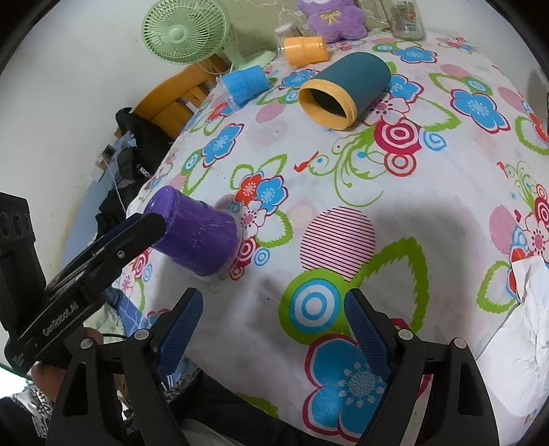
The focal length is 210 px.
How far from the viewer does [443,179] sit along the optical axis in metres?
0.124

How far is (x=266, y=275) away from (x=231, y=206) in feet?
0.319

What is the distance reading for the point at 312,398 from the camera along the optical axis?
0.112 m

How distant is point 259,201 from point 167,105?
0.876 m

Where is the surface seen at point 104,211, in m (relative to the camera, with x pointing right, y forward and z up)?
(-0.987, 0.938, 0.134)

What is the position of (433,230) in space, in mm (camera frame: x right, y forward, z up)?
(113, 118, 3)

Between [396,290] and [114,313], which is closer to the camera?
[396,290]

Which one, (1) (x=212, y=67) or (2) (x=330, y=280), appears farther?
(1) (x=212, y=67)

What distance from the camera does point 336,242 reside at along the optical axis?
0.505 ft

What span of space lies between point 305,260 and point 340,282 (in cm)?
3.3

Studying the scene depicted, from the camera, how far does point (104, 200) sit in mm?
964

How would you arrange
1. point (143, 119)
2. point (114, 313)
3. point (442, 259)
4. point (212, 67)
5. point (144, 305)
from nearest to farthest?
1. point (442, 259)
2. point (144, 305)
3. point (212, 67)
4. point (143, 119)
5. point (114, 313)

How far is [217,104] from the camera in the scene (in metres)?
0.423

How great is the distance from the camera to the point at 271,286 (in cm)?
16.6

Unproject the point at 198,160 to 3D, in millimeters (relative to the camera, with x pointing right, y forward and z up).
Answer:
(-125, 326, 126)

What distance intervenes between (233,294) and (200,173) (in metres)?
0.205

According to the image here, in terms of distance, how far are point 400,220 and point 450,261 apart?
4.9 cm

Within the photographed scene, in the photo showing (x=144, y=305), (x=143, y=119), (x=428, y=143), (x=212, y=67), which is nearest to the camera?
(x=428, y=143)

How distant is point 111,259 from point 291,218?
0.143m

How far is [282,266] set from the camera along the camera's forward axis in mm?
168

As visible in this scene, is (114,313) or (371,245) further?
(114,313)

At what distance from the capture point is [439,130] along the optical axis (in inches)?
5.37

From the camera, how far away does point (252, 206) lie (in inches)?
8.42
